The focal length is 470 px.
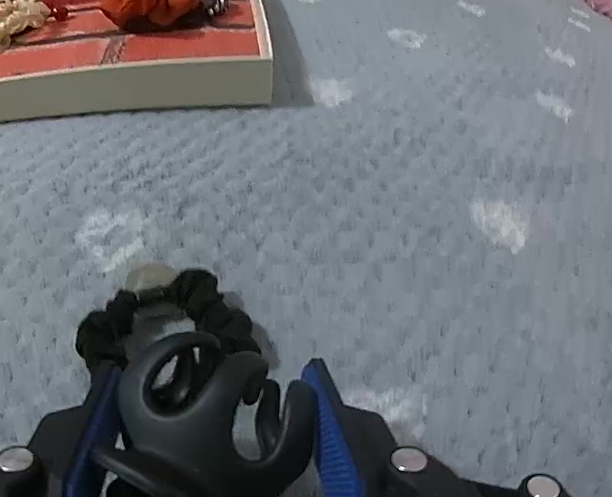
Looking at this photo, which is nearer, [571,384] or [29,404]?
[29,404]

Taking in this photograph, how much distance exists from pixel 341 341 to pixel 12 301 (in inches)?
5.62

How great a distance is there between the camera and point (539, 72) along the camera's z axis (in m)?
0.381

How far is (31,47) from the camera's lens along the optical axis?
342 millimetres

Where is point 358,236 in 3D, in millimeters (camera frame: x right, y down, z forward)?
(25, -6, 223)

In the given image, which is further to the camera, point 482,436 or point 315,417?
point 482,436

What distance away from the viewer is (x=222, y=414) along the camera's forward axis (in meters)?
0.089

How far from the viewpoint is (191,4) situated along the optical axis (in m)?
0.361

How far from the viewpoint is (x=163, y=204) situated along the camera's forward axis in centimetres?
22.6

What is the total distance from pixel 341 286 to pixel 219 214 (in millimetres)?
69

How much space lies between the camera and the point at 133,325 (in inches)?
6.97

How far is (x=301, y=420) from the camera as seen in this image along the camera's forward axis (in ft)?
0.319

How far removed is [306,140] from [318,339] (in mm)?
132

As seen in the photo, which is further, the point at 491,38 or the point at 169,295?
the point at 491,38

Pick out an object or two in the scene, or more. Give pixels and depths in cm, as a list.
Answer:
- black scrunchie (171, 312): 18.5 cm

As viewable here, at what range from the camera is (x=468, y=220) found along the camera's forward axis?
0.237 meters

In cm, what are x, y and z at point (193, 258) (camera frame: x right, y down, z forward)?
(-5.0, 0.4, 20.7)

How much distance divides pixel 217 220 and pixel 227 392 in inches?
5.52
